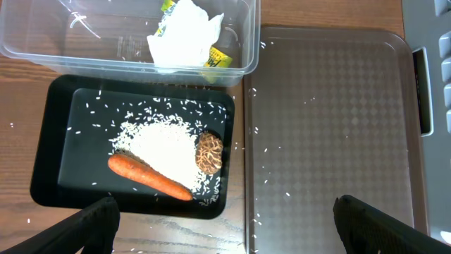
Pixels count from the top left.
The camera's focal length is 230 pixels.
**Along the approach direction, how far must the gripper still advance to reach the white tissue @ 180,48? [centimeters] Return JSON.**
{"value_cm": 28.5}

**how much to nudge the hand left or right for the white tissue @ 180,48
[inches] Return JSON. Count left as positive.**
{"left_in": 2.7}

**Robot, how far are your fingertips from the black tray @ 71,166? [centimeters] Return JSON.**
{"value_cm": 35.3}

